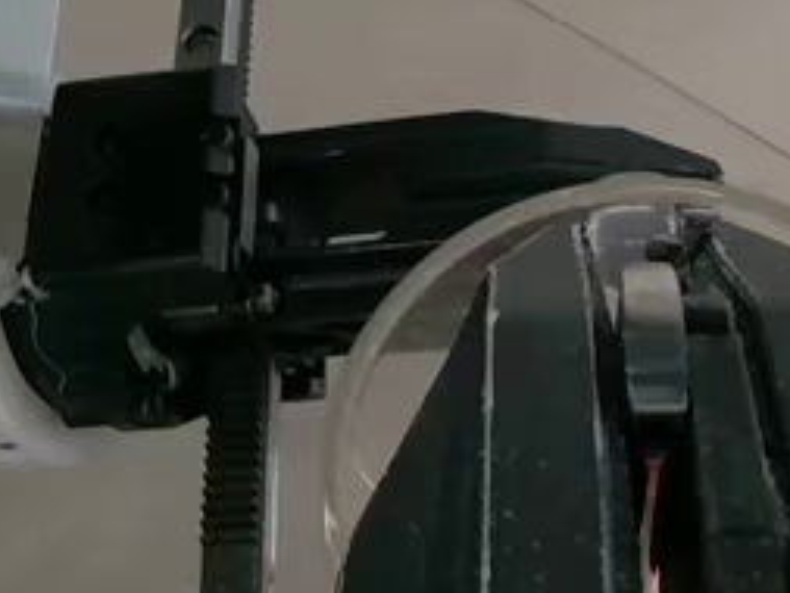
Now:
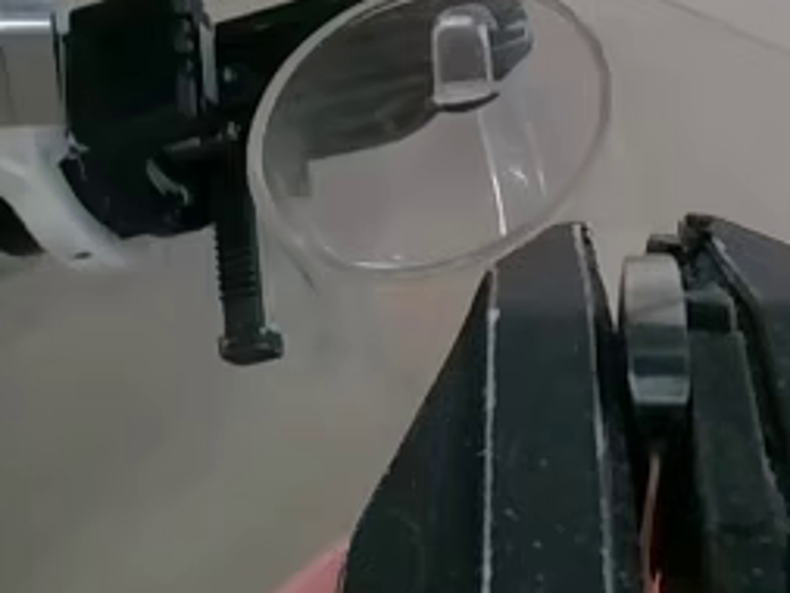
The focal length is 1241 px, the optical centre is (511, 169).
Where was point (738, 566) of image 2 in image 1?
on the gripper
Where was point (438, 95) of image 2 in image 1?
hidden
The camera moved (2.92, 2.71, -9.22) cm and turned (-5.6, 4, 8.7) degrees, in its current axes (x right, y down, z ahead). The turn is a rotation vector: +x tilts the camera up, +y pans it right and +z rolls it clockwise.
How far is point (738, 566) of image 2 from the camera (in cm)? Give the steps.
Match in image 1: it moves with the camera, so can't triangulate
Estimated depth ~ 6.1 cm
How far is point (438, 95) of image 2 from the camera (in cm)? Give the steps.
Match in image 1: hidden, so can't triangulate
Estimated depth ~ 25.1 cm
